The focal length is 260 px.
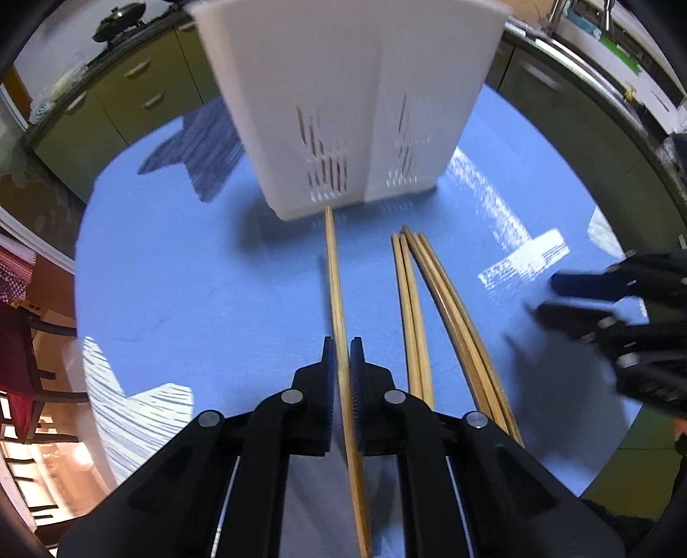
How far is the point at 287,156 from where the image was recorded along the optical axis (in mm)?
129

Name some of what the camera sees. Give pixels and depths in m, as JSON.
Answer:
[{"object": "white utensil holder", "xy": [344, 99], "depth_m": 0.101}]

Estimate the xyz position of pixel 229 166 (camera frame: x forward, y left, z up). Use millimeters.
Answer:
(215, 104, 107)

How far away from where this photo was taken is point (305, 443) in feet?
0.218

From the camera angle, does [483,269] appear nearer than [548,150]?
Yes

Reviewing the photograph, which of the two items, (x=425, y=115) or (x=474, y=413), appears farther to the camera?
(x=425, y=115)

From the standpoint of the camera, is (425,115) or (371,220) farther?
(371,220)

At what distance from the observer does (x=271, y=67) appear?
0.076 meters

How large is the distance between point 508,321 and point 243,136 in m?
0.203

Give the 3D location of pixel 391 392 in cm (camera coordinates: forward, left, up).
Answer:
(8.1, -1.7, -3.7)

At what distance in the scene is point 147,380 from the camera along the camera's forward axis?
0.150 m

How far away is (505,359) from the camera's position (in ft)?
0.502

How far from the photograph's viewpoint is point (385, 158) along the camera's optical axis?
150mm

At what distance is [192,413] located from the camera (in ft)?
0.470

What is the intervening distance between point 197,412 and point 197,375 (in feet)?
0.086

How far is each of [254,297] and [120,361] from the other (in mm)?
136

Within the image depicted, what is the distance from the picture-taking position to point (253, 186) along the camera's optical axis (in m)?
0.204

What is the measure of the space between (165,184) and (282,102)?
196 millimetres
